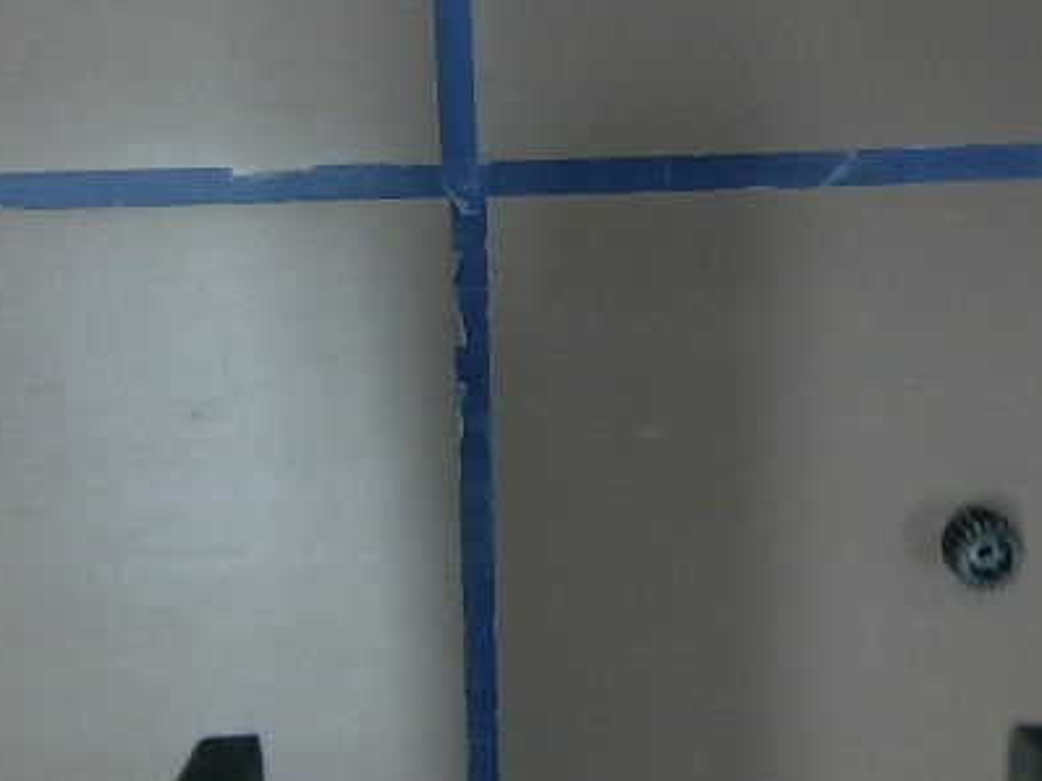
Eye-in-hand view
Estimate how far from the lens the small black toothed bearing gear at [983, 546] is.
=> Approx. 35.7 cm
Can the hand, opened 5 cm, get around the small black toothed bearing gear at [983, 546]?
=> Yes
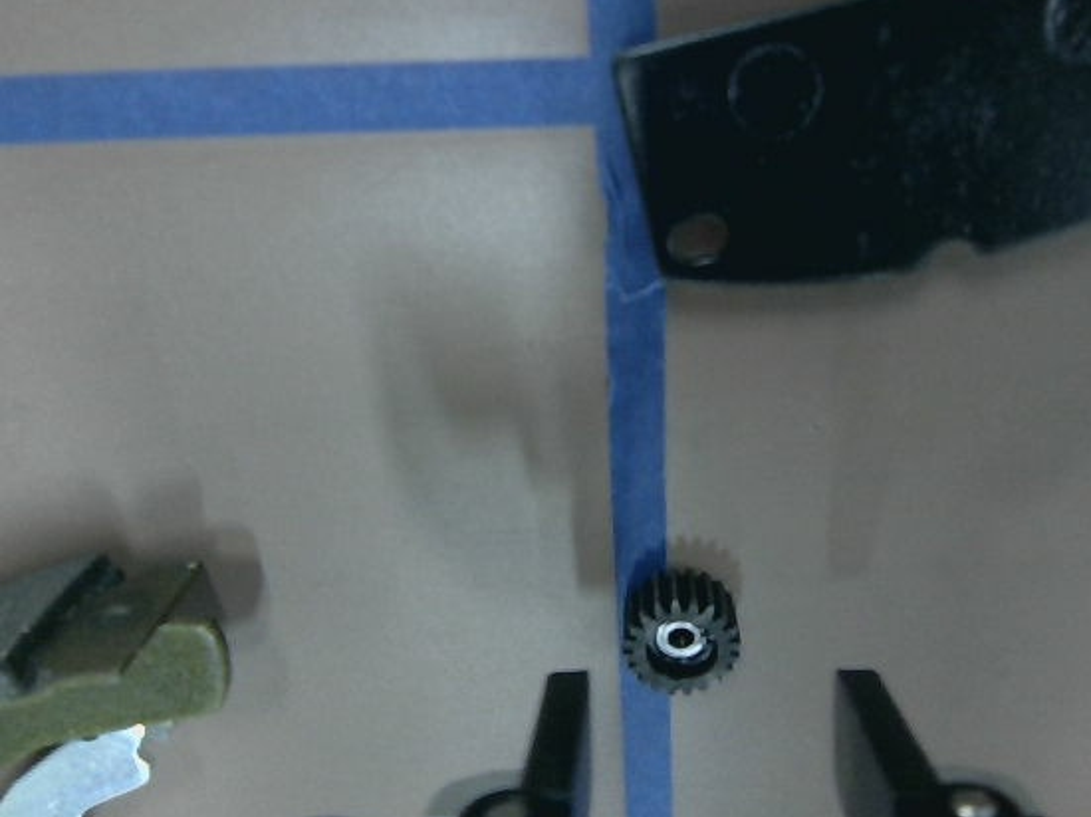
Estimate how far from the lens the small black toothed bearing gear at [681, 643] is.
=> Approx. 17.1 cm
